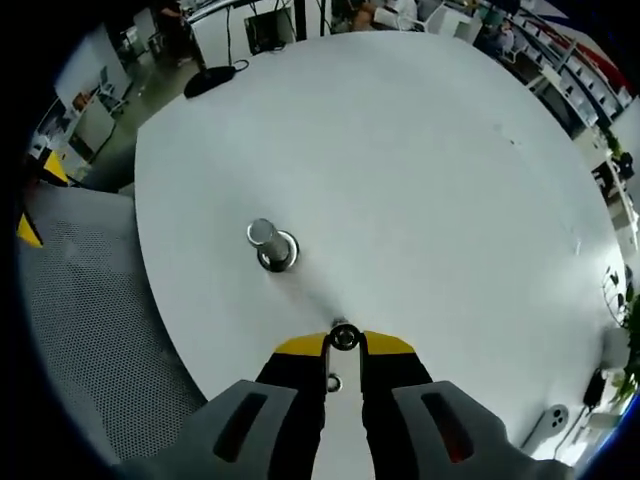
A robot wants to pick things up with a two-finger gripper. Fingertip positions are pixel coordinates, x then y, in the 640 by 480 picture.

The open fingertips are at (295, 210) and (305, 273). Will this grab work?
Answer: No

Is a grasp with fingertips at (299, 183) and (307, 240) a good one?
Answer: No

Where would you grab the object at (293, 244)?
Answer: [[254, 266], [292, 227]]

